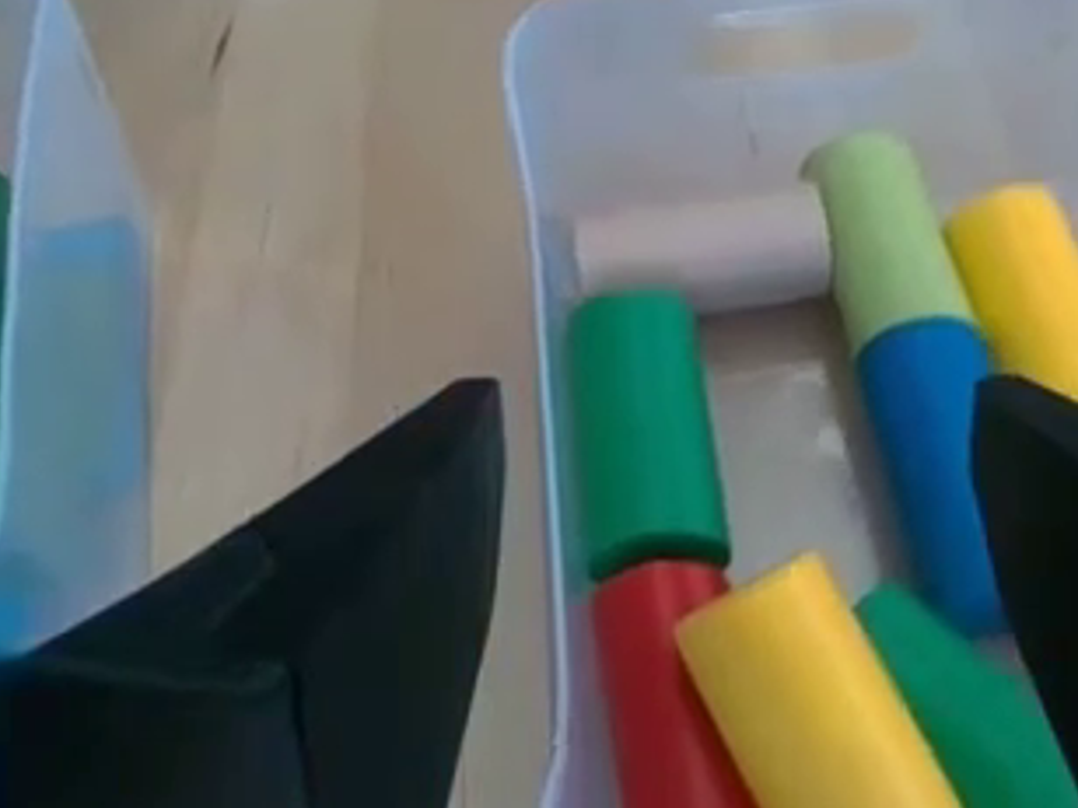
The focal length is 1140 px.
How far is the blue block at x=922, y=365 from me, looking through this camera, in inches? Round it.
10
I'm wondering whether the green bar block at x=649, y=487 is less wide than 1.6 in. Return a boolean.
True
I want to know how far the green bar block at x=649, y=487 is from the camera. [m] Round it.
0.23
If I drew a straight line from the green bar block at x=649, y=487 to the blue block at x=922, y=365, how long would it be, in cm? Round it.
7
